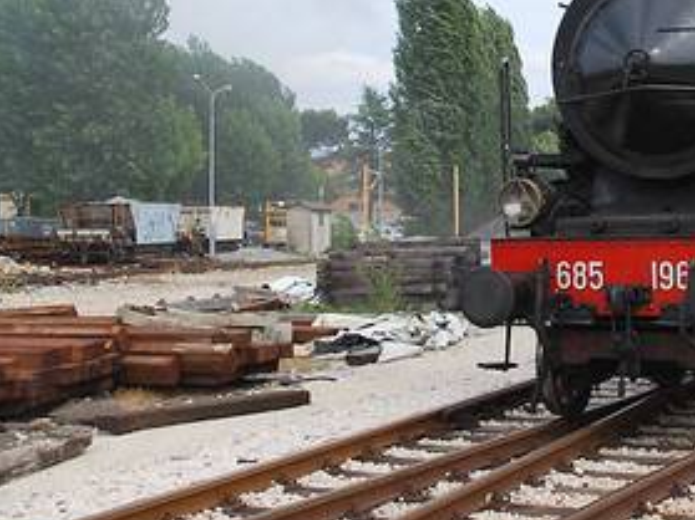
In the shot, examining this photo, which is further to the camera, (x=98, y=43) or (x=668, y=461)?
(x=98, y=43)

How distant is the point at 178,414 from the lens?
10.5 meters

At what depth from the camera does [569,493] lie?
757 centimetres

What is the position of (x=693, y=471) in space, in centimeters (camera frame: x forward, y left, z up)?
(760, -201, -123)

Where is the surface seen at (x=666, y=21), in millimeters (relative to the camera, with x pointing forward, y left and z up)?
(9324, -2327, 1740)

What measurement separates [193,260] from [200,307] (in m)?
23.2

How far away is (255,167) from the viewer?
255ft

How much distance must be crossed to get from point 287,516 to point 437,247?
15.1 m

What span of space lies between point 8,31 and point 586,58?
51.2 m

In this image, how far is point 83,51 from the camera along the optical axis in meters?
56.0

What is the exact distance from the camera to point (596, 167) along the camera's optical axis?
1016 centimetres

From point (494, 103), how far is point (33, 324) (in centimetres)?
3698

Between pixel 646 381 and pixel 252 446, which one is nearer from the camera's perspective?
pixel 252 446

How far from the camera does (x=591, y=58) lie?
9.68m

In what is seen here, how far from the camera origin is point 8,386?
10333 millimetres

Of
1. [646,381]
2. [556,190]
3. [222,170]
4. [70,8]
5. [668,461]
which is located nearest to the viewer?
[668,461]

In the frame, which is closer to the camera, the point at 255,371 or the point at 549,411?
the point at 549,411

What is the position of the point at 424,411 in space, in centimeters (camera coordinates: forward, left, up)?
(1015, -60, -115)

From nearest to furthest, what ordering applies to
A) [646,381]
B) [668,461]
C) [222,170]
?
[668,461] → [646,381] → [222,170]

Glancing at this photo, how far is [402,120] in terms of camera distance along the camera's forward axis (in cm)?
4815

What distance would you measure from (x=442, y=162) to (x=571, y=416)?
3848 centimetres

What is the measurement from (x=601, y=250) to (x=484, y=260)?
1124 centimetres

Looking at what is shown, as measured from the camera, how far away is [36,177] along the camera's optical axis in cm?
5664
